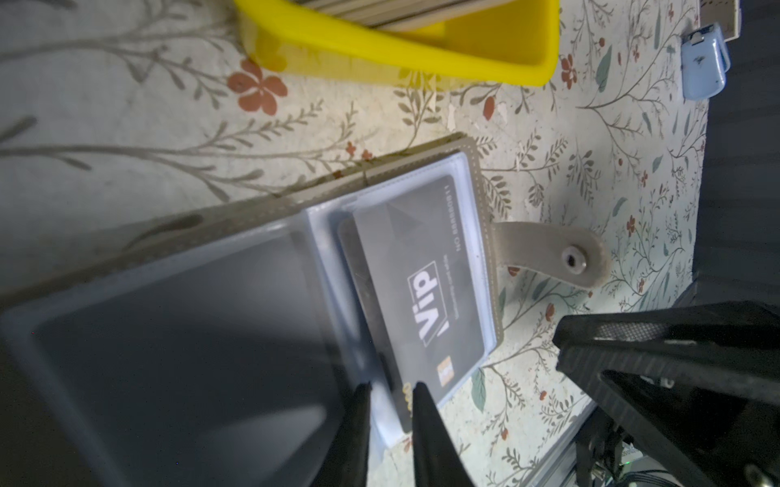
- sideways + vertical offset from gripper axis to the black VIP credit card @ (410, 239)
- Right by 1 cm; up by 4 cm
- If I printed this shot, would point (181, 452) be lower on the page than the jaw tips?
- Yes
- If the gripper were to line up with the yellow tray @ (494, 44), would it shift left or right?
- Right
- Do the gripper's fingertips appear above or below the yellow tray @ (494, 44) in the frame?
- Below
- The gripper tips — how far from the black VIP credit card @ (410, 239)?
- 5 cm
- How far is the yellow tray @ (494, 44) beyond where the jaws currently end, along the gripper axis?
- 5 cm
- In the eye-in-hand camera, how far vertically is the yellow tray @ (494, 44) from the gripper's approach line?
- Up by 10 cm
